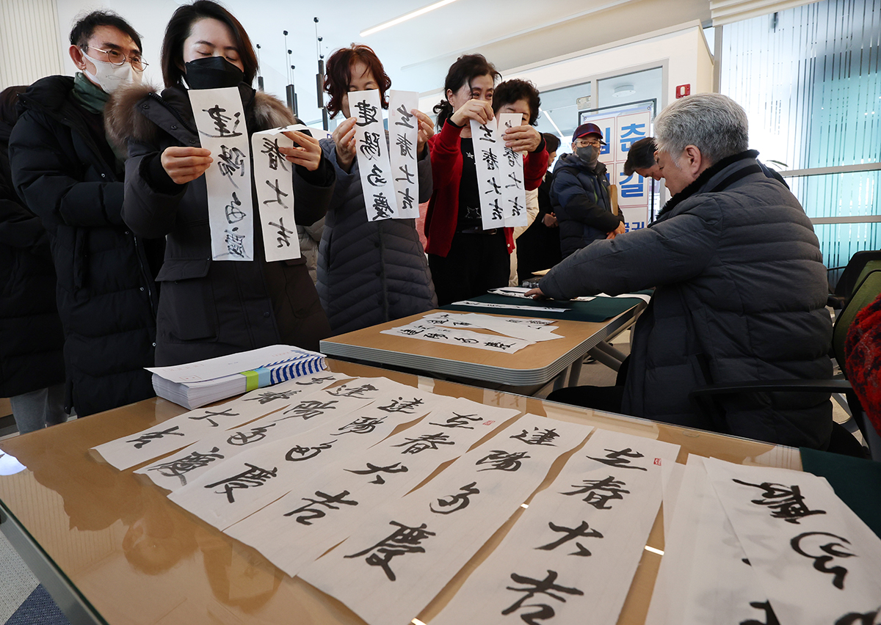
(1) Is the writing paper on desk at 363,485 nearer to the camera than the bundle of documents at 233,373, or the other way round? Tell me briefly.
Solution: Going with the writing paper on desk.
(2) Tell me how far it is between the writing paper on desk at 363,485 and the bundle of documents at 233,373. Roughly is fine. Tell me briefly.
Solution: Straight line: 0.4 m.
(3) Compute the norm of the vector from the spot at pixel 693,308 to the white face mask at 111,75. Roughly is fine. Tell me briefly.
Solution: Around 1.7 m.
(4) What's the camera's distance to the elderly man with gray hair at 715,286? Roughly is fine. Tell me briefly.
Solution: 1.3 m.
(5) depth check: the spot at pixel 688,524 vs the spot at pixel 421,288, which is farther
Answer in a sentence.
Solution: I think the spot at pixel 421,288.
